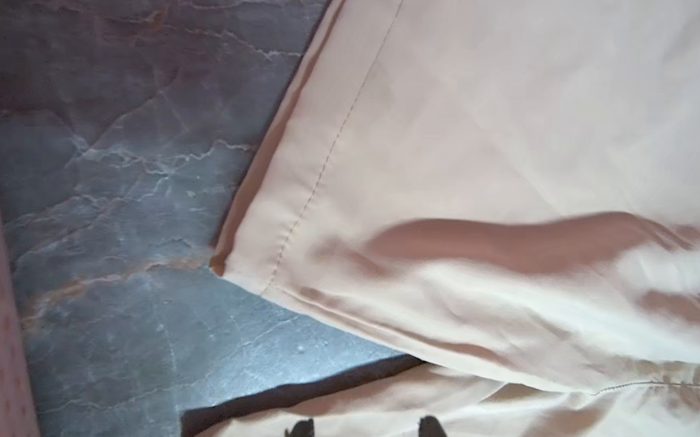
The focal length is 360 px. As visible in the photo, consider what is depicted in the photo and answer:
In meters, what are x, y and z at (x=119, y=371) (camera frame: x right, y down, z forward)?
(-0.099, 0.062, 0.160)

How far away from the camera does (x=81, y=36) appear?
13.9cm

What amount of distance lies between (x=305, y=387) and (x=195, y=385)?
0.167ft

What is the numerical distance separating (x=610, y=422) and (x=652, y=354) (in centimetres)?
5.1

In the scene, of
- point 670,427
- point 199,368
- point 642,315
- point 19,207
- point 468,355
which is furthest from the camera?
point 670,427

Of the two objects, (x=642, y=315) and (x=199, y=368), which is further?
(x=642, y=315)

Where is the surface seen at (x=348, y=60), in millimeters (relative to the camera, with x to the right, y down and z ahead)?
(0, -65, 164)

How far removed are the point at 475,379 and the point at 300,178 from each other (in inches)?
5.83

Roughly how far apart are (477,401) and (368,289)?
10.2 cm

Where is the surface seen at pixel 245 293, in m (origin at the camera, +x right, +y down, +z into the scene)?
(-0.047, 0.032, 0.168)

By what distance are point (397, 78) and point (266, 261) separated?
0.323 feet

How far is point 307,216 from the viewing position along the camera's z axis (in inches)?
6.59

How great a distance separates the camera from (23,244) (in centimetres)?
14.4

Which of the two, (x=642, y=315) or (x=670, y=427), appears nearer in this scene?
(x=642, y=315)

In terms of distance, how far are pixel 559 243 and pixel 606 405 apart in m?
0.119

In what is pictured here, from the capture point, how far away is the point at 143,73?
146 millimetres

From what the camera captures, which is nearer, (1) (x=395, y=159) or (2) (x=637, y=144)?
(1) (x=395, y=159)

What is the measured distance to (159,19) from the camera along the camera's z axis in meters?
0.144

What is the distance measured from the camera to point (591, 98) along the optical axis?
7.90 inches

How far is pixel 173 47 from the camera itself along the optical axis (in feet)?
0.482

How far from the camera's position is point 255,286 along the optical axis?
0.165 meters

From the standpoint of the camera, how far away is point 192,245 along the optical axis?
0.159 m

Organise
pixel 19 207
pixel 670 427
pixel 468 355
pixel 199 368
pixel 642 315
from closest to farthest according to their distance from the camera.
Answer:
pixel 19 207, pixel 199 368, pixel 468 355, pixel 642 315, pixel 670 427
